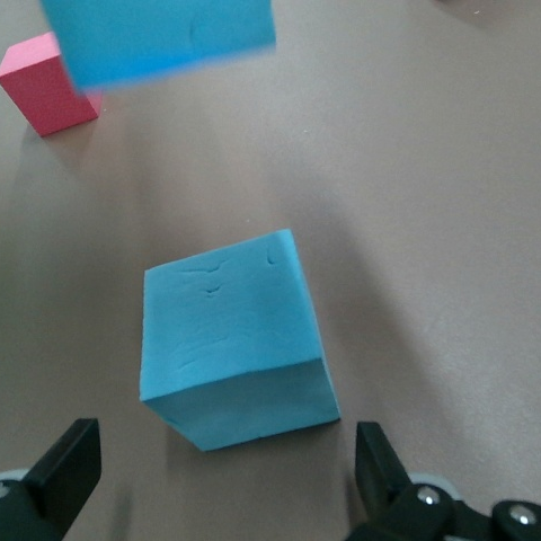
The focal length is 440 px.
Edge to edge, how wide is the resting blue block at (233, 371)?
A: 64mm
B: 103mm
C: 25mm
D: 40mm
A
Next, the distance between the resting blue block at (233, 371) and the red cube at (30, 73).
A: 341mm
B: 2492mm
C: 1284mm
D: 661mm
A
